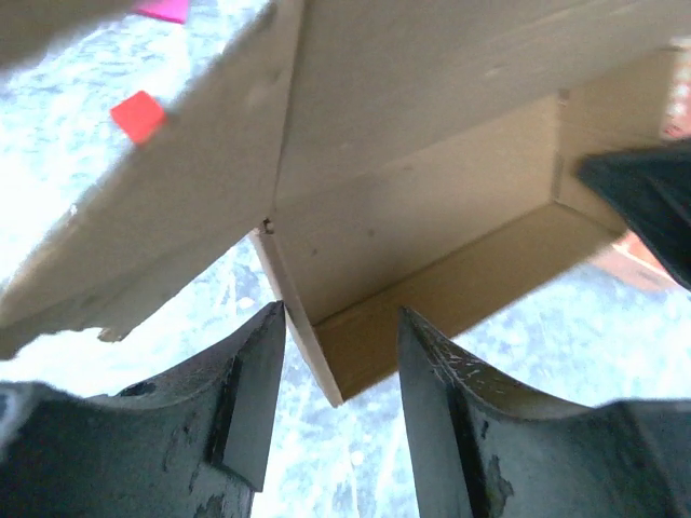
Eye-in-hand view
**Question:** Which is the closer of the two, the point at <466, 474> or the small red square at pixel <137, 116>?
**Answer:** the point at <466, 474>

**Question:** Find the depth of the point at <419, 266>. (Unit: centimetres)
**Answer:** roughly 22.4 cm

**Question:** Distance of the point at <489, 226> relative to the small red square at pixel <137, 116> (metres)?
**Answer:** roughly 0.244 m

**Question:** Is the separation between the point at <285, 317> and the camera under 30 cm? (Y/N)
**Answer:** Y

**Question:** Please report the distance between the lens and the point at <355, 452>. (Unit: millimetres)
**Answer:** roughly 313 mm

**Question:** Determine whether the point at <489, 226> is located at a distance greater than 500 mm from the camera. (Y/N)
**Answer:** N

